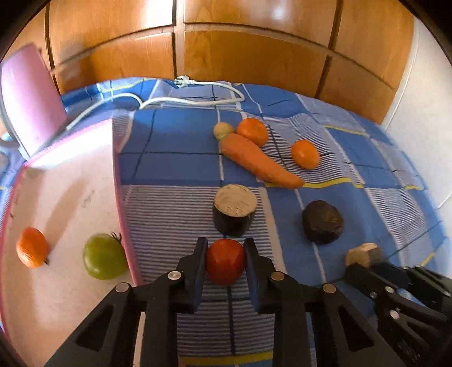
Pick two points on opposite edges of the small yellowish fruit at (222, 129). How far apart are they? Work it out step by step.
Actual span ≈ 2.5 cm
Edge pixels: (213, 134), (231, 125)
Span in pixels = √((231 - 213)² + (134 - 125)²) = 20 px
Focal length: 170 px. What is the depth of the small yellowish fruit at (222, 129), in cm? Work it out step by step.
Distance from the camera = focal length × actual span / span in pixels = 170 × 2.5 / 20 = 21.2 cm
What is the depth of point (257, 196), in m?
0.166
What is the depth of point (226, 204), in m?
0.127
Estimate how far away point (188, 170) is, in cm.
17.9
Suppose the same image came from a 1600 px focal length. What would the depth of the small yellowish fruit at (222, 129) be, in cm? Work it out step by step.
Distance from the camera = focal length × actual span / span in pixels = 1600 × 2.5 / 20 = 200.0 cm
